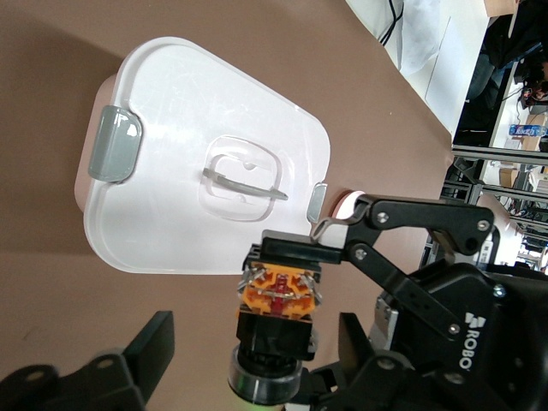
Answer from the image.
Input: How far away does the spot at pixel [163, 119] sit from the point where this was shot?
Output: 31.5 centimetres
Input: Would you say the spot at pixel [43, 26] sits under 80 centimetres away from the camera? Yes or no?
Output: yes
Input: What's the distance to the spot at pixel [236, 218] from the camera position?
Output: 41.3 centimetres
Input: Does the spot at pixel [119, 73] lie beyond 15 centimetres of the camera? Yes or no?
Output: yes
